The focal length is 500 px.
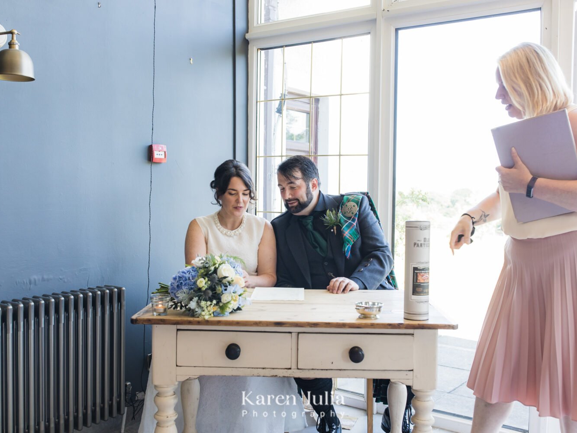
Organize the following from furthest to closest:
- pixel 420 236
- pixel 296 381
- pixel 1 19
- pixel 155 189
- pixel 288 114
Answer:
pixel 288 114
pixel 155 189
pixel 296 381
pixel 1 19
pixel 420 236

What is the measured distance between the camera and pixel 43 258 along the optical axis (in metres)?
2.10

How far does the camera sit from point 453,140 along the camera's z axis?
8.87 ft

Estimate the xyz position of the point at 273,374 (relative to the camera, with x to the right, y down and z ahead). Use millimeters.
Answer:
(-47, 494, 1560)

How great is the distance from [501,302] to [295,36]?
2.17 meters

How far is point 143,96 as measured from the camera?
2.60 m

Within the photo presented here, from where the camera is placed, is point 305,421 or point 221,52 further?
point 221,52

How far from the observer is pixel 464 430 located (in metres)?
2.60

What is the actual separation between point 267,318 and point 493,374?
0.77 metres

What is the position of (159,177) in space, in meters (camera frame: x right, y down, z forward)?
(-0.70, -0.21, 2.72)

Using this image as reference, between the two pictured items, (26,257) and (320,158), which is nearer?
(26,257)

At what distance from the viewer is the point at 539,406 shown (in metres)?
1.53

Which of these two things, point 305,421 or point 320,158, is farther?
point 320,158

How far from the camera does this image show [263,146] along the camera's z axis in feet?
11.0

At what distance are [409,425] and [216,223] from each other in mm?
1292

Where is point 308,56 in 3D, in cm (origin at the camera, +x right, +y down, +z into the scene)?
(13, -101, 316)

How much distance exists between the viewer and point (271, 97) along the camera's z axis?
331cm

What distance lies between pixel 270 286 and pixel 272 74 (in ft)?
5.33

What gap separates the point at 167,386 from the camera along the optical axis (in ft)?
5.20

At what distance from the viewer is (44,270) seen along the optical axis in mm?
2102

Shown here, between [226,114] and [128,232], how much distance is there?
42.7 inches

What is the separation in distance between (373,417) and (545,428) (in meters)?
0.90

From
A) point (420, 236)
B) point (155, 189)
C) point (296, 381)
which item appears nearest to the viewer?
point (420, 236)
